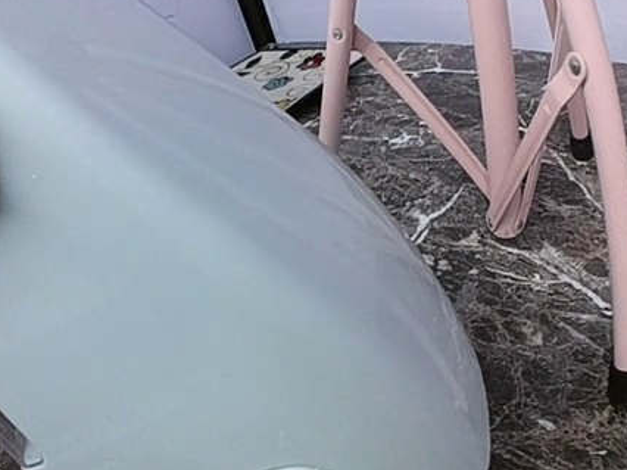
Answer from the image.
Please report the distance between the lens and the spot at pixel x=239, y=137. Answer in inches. About 3.4in.
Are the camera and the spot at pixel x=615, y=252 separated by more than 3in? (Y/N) Y.
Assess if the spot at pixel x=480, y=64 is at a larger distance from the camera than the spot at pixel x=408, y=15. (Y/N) N.
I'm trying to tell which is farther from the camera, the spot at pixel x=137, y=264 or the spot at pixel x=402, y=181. The spot at pixel x=402, y=181.
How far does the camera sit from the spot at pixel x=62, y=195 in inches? About 2.5in.
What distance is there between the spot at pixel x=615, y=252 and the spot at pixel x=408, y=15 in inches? About 22.2in.
